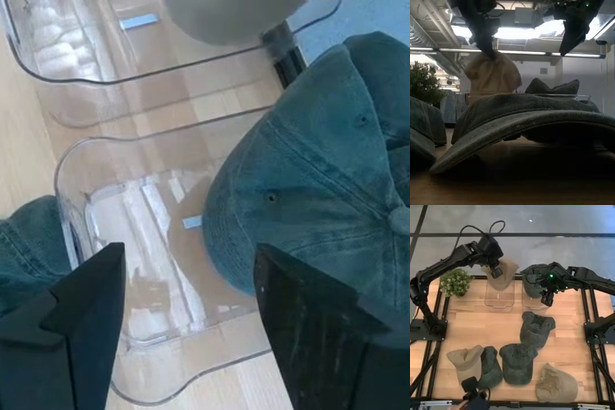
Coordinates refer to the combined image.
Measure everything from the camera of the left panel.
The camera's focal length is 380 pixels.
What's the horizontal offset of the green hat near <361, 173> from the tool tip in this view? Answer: 0.110 metres to the right
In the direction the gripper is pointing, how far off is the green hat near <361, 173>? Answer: Approximately 0.112 metres
